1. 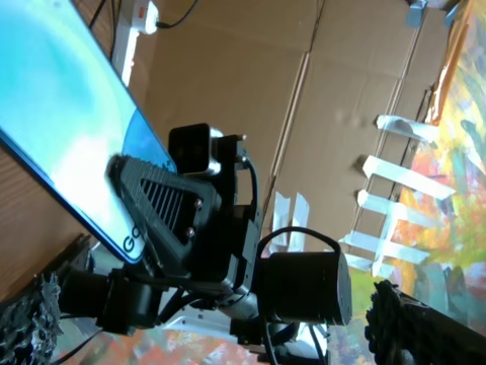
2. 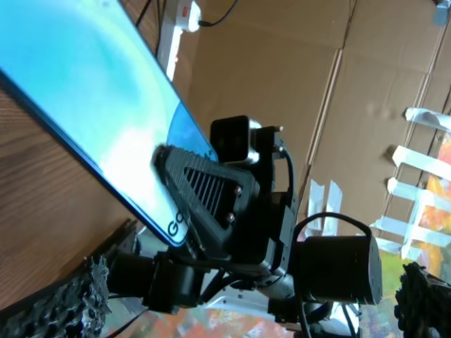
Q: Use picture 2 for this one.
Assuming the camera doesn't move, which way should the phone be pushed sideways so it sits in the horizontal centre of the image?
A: right
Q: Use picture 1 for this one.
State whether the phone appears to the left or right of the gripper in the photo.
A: left
